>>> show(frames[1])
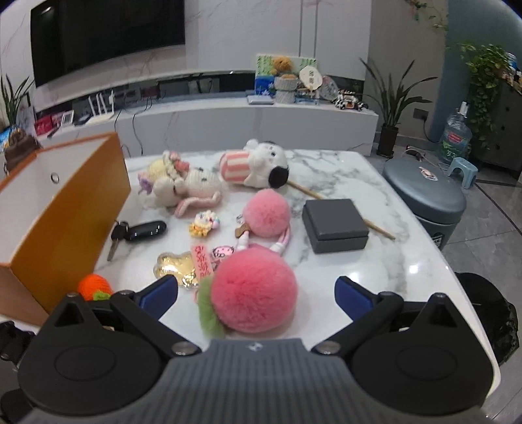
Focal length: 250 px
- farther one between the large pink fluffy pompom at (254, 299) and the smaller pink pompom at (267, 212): the smaller pink pompom
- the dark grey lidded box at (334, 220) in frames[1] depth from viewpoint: 29.7 centimeters
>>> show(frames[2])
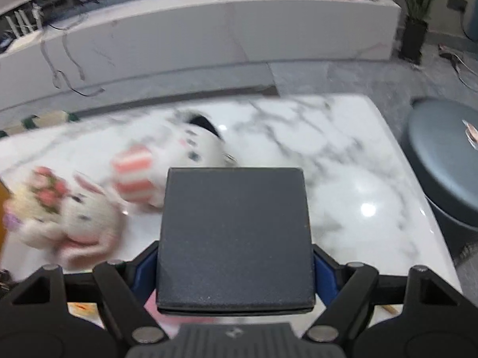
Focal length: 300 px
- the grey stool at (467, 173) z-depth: 29.7 centimeters
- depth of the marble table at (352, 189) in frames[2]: 29.3 centimeters
